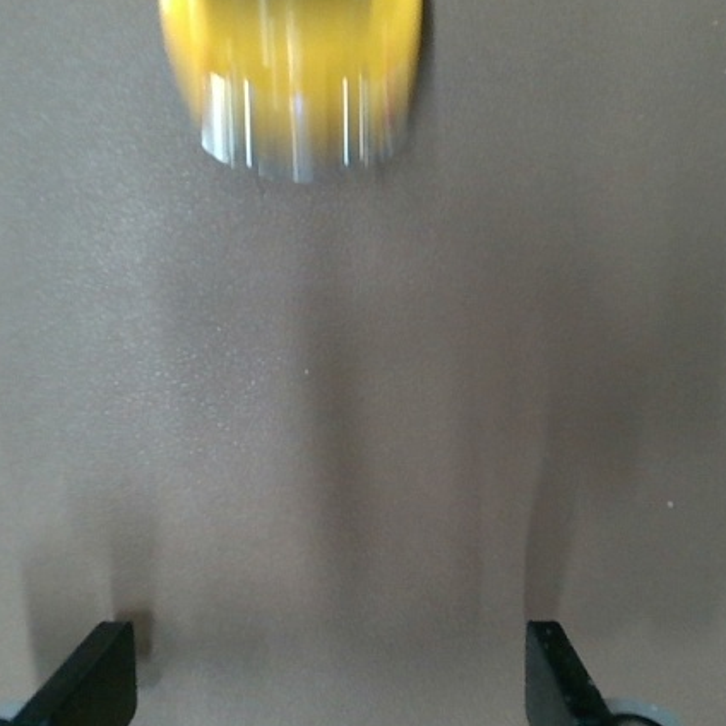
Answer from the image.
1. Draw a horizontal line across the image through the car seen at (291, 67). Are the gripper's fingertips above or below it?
Below.
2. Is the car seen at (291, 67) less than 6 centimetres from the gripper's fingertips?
No.
